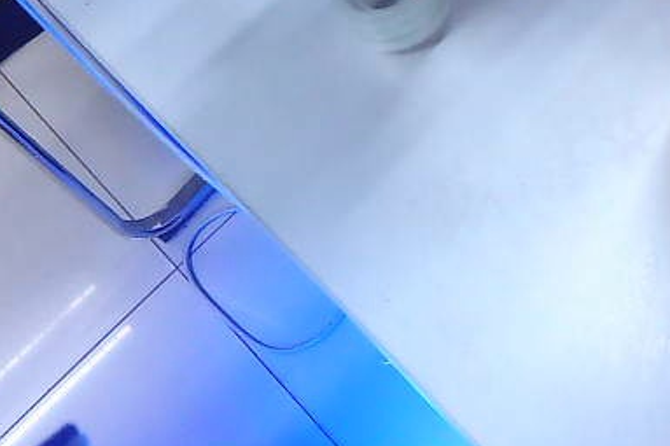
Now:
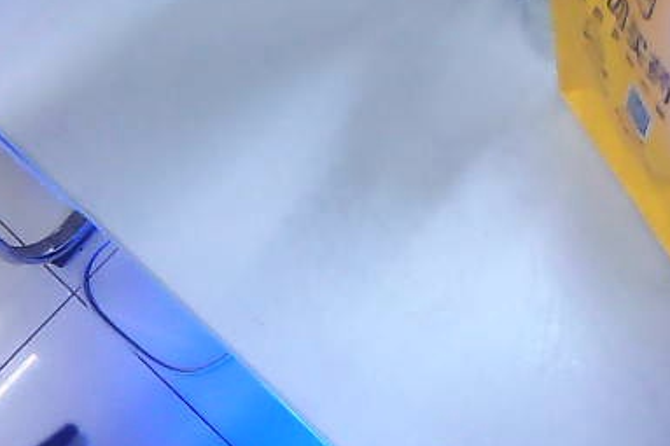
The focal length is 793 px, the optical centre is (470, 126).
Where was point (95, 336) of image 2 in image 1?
[195, 310]
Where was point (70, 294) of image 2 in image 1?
[174, 268]
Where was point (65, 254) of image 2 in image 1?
[171, 230]
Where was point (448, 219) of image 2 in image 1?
[571, 211]
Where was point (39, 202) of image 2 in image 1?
[148, 179]
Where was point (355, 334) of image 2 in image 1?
[478, 317]
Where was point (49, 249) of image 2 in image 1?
[157, 224]
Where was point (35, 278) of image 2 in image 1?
[142, 251]
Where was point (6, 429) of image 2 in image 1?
[109, 392]
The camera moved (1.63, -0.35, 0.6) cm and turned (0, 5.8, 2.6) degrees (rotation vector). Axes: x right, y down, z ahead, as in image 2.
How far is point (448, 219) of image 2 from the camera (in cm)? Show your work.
Match in image 1: (571, 211)
Lens distortion: small
Without the rotation = (571, 211) rotated by (0, -5.8, -2.6) degrees = (494, 208)
Disparity in x = 494 - 448 = 46 px
Pixels from centre = 494 - 470 = 24 px
Depth = (focal length * move right - pixels from centre * move ahead) / disparity = (793 * 1.63 - 24 * 0.6) / 46 = (1292.59 - 14.4) / 46 = 1278.19 / 46 = 27.8 cm
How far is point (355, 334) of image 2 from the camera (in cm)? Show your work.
Match in image 1: (478, 317)
Lens distortion: small
Without the rotation = (478, 317) rotated by (0, -5.8, -2.6) degrees = (406, 319)
Disparity in x = 406 - 355 = 51 px
Pixels from centre = 406 - 470 = -64 px
Depth = (focal length * move right - pixels from centre * move ahead) / disparity = (793 * 1.63 - (-64) * 0.6) / 51 = (1292.59 - (-38.4)) / 51 = 1330.99 / 51 = 26.1 cm
